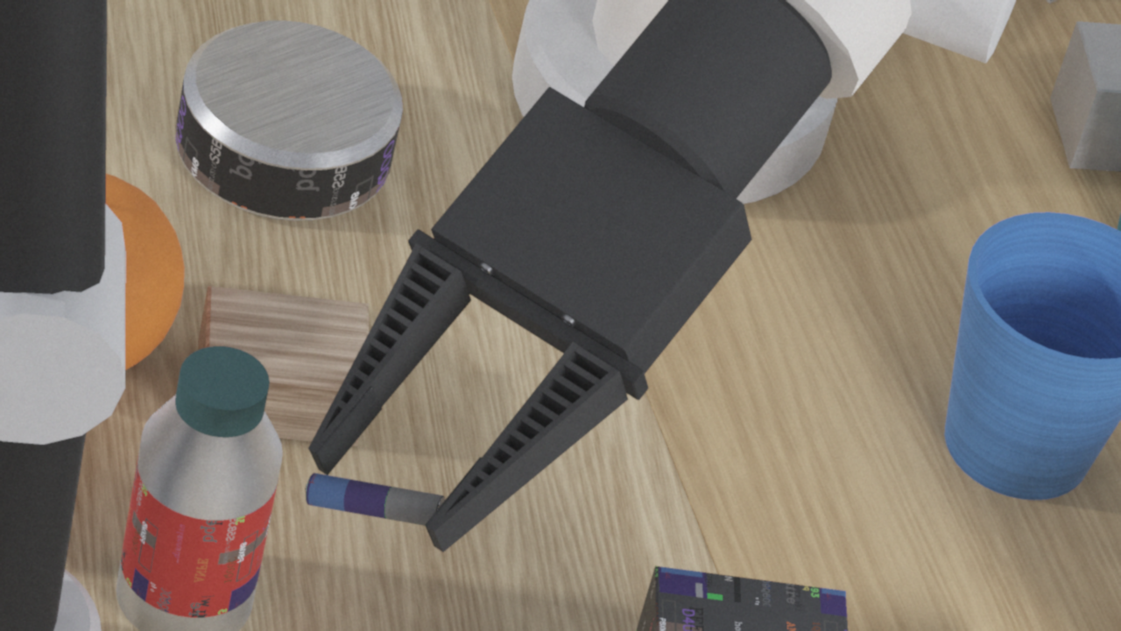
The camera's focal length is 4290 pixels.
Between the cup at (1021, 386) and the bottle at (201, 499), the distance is 32 centimetres.
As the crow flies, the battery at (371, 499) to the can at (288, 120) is 31 centimetres.
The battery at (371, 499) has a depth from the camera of 136 centimetres.
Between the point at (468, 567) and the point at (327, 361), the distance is 9 centimetres.
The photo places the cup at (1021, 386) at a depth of 156 centimetres.
